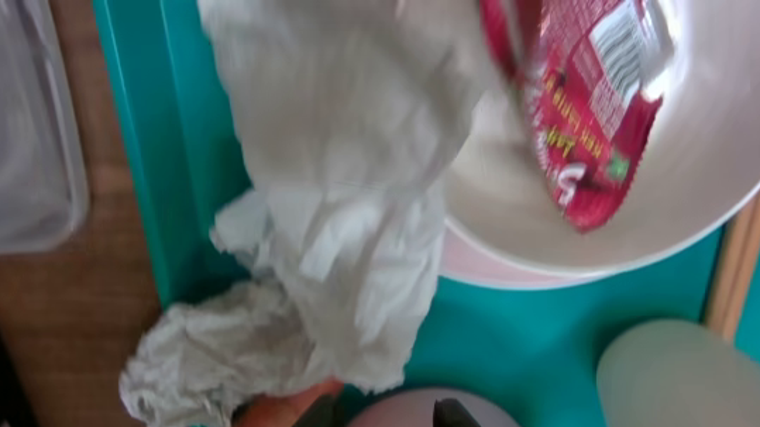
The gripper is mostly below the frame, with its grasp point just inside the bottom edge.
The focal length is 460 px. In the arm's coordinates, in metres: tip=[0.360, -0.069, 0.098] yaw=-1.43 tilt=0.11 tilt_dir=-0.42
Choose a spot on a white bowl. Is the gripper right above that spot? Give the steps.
White bowl: pixel (753, 44)
Going straight down, the gripper lands at: (379, 321)
Error right in the image ≈ 0.114 m
Error up in the image ≈ 0.078 m
Image right, in the arm's axes = (cos(yaw), sin(yaw)) = (cos(-1.43), sin(-1.43)) = (0.140, -0.990)
Image up, in the arm's axes = (-sin(yaw), cos(yaw)) = (0.990, 0.140)
Move = error right * image right + error up * image up = 0.114 * (0.140, -0.990) + 0.078 * (0.990, 0.140) = (0.093, -0.102) m
New position = tip + move = (0.360, -0.069) + (0.093, -0.102) = (0.453, -0.171) m
Length of the move = sqrt(0.093^2 + (-0.102)^2) = 0.138 m
Lined up (within 0.02 m)? 0.138 >= 0.02, so no
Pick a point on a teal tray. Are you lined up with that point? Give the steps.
Teal tray: pixel (509, 345)
Going straight down, the gripper lands at: (379, 321)
Error right in the image ≈ 0.062 m
Error up in the image ≈ -0.047 m
Image right, in the arm's axes = (cos(yaw), sin(yaw)) = (cos(-1.43), sin(-1.43)) = (0.140, -0.990)
Image up, in the arm's axes = (-sin(yaw), cos(yaw)) = (0.990, 0.140)
Move = error right * image right + error up * image up = 0.062 * (0.140, -0.990) + (-0.047) * (0.990, 0.140) = (-0.038, -0.068) m
New position = tip + move = (0.360, -0.069) + (-0.038, -0.068) = (0.322, -0.137) m
Length of the move = sqrt((-0.038)^2 + (-0.068)^2) = 0.078 m
Lined up (within 0.02 m)? 0.078 >= 0.02, so no
